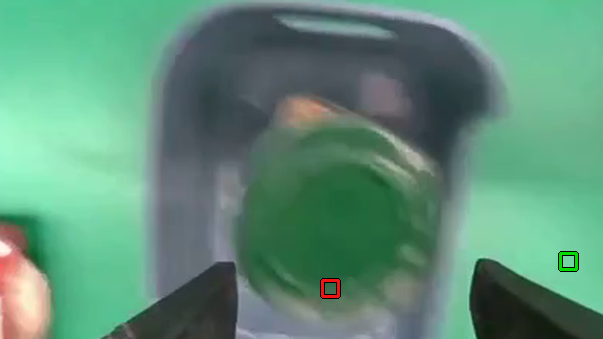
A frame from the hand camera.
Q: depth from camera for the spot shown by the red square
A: 10.5 cm
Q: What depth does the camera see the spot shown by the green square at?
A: 21.5 cm
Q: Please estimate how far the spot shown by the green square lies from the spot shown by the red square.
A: 15.9 cm
